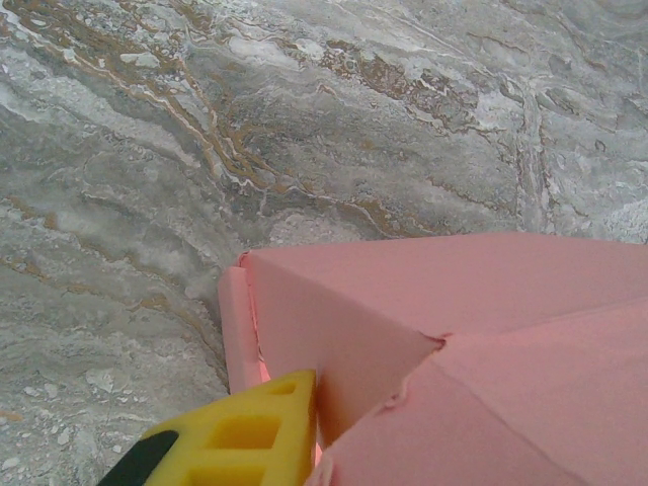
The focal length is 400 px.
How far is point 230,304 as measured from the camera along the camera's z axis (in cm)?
16.1

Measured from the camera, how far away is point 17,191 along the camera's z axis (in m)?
0.152

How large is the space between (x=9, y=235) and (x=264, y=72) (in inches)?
5.51

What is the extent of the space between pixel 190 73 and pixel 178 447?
184 mm

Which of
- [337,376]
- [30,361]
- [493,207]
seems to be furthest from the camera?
[493,207]

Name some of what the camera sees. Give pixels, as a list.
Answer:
- box (456, 324)

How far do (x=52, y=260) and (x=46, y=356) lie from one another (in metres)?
0.036

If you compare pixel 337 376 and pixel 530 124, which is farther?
pixel 530 124

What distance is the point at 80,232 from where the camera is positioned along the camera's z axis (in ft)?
0.519

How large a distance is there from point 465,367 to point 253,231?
146 mm

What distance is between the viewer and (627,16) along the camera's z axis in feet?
1.392

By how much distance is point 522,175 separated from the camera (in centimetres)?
28.4

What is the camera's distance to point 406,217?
9.05 inches

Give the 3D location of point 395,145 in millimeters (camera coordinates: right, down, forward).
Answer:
(40, -59, 240)

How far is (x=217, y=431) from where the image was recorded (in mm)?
65

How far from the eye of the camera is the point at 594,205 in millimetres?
313

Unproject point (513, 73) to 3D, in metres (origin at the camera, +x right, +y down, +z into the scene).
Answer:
(0.146, -0.134, 0.311)

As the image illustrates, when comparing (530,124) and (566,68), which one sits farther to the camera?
(566,68)
